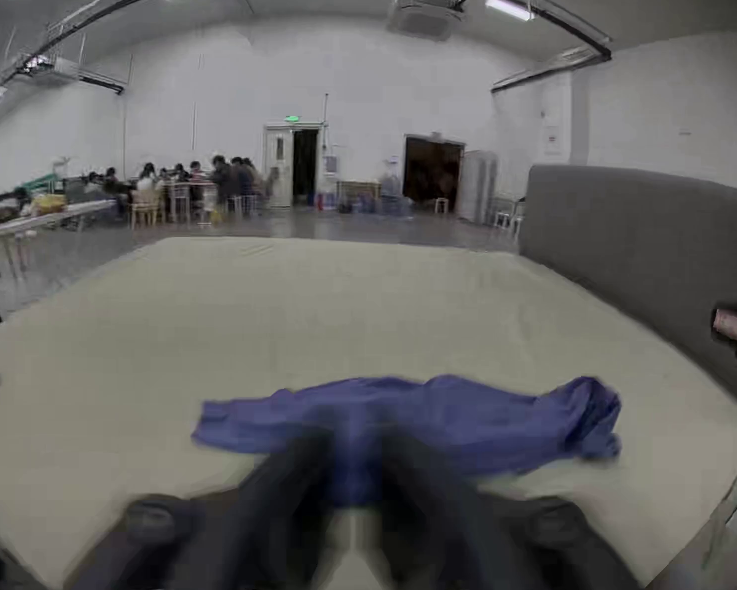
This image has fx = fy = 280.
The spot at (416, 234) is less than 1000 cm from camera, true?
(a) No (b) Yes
b
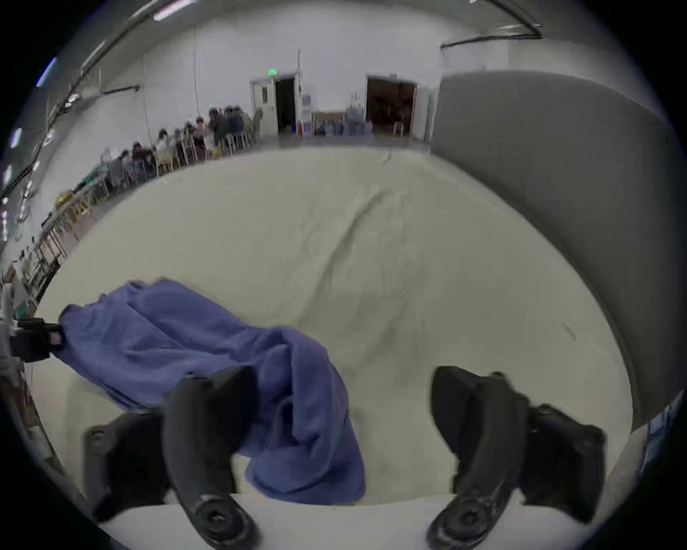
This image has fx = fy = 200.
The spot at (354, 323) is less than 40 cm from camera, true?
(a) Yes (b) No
a
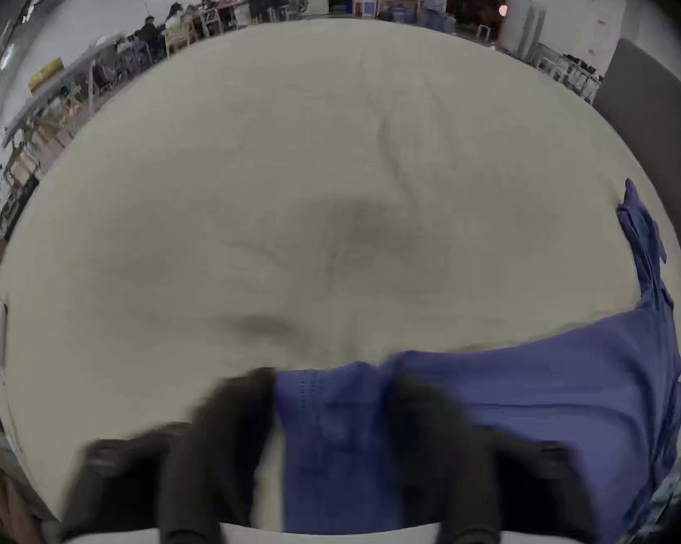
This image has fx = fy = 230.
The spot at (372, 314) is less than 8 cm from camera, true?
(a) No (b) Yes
a
